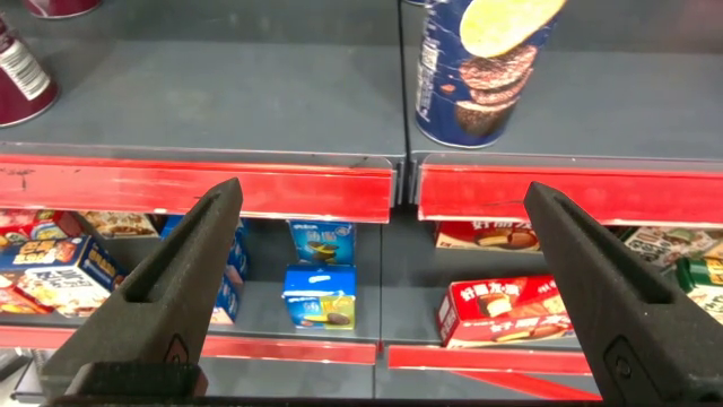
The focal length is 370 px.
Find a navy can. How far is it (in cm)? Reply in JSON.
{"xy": [486, 34], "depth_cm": 20.6}
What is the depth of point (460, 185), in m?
0.28
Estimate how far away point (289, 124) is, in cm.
28.9
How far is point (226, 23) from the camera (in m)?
0.38
